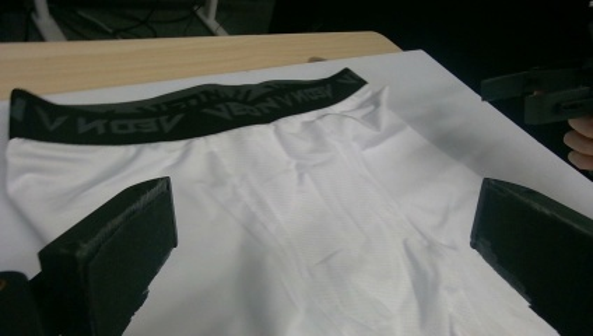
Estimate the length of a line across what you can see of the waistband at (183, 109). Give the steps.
Actual size ≈ 28.4 cm
Edge pixels: (10, 120), (343, 100)
Size in pixels = √((343 − 10)² + (120 − 100)²) = 334 px
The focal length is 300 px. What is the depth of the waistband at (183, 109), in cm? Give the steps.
Distance = focal length × actual size ÷ size in pixels = 300 × 28.4 ÷ 334 = 25.5 cm
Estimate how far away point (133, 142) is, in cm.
21.6
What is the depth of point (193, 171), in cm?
21.8
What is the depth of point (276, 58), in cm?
40.8
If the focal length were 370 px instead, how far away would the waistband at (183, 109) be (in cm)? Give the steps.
Distance = focal length × actual size ÷ size in pixels = 370 × 28.4 ÷ 334 = 31.5 cm
